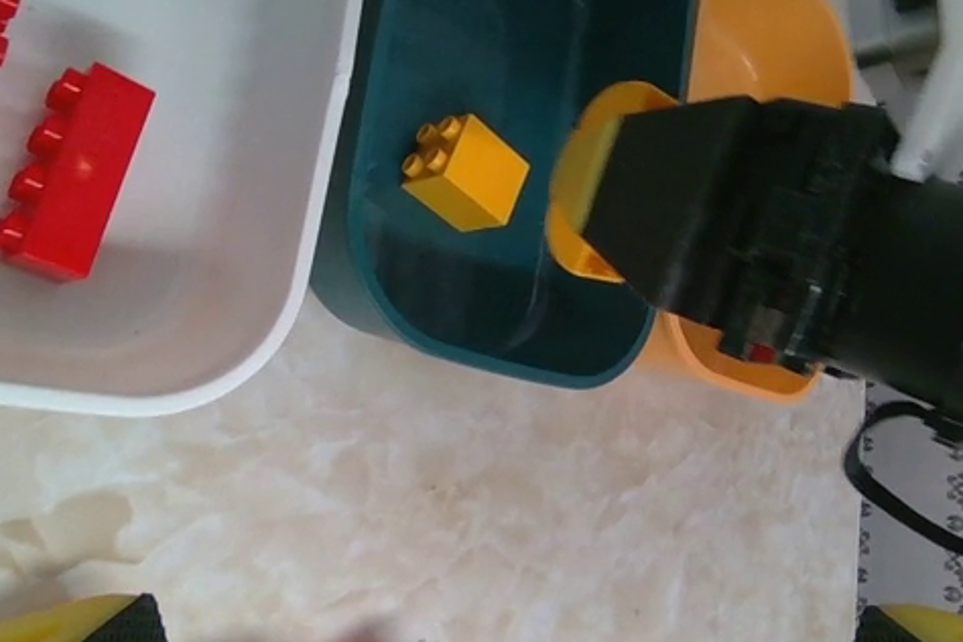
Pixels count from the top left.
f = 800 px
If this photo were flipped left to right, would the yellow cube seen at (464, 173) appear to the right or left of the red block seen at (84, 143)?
left
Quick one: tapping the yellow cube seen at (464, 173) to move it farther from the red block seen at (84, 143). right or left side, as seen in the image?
left
